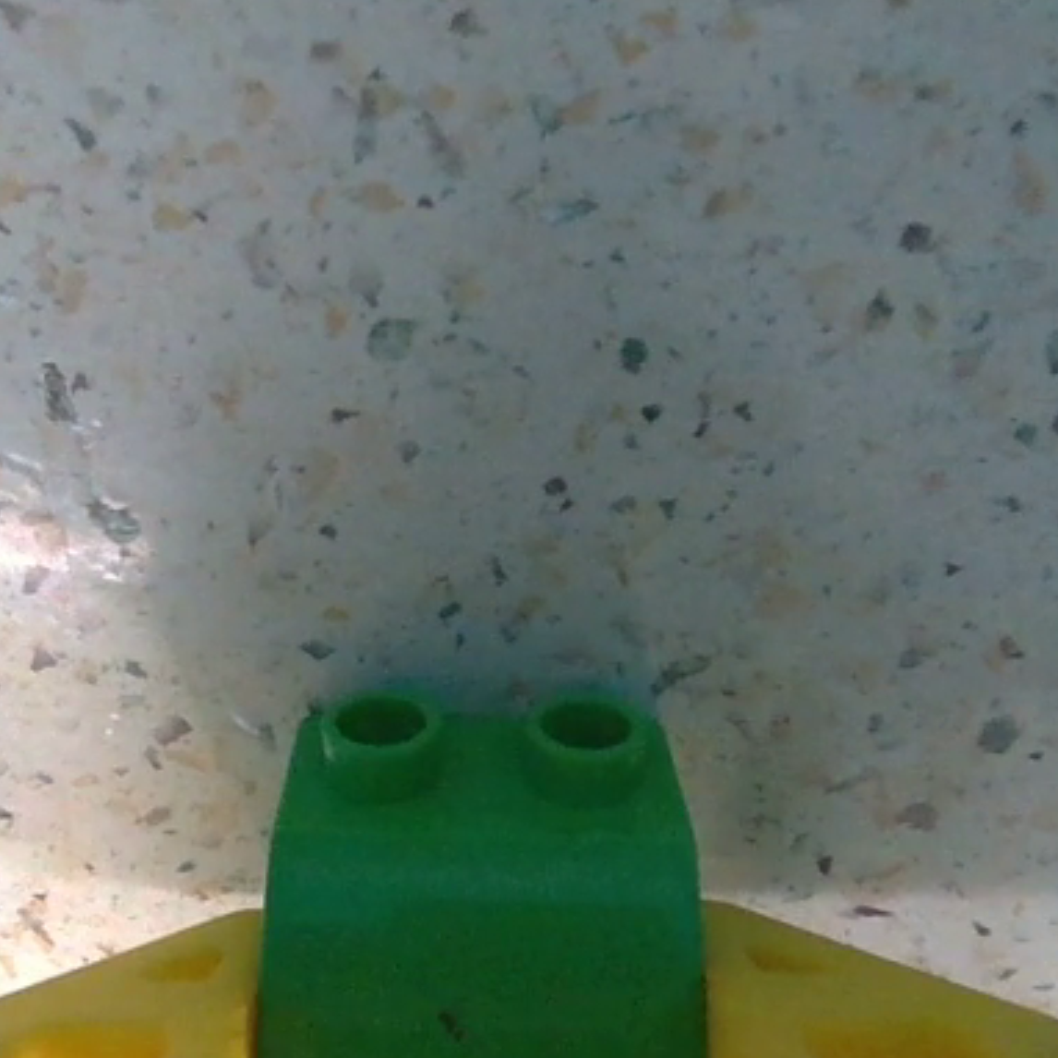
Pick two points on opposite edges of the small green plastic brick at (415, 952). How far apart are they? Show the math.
Physical span ~ 3.2 cm
Edges: (261, 952), (702, 952)
Span in the image = 702 - 261 = 441 px
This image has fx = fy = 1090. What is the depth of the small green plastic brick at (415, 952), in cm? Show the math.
Depth = focal length * physical span / span in the image = 1090 * 3.2 / 441 = 7.9 cm
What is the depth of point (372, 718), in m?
0.090
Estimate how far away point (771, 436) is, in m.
0.082
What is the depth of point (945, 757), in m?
0.095
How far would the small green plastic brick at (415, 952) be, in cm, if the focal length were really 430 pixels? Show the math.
Depth = focal length * physical span / span in the image = 430 * 3.2 / 441 = 3.1 cm
